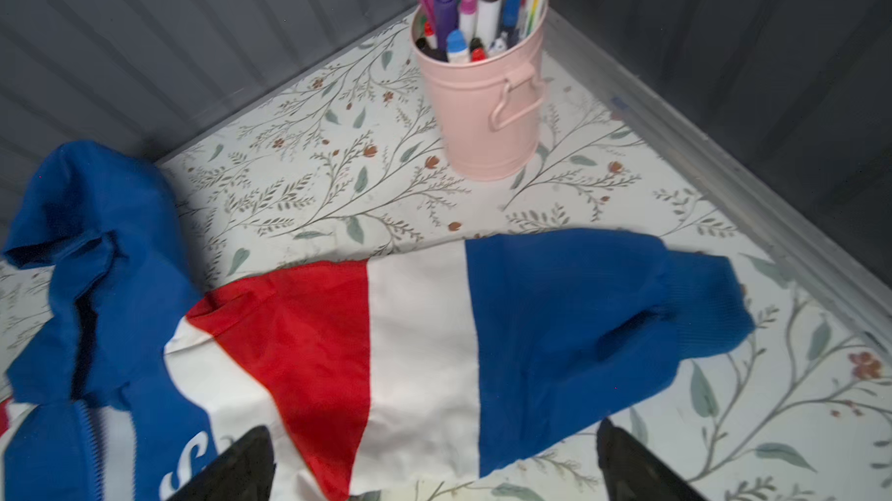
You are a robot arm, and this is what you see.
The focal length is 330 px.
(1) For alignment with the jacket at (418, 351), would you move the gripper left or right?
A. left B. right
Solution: A
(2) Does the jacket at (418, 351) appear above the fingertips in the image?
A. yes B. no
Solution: A
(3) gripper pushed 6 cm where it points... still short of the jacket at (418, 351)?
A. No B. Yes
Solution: B
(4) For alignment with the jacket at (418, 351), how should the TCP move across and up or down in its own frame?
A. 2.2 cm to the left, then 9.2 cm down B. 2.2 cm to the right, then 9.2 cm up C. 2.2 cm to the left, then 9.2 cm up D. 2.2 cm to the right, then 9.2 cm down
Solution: A
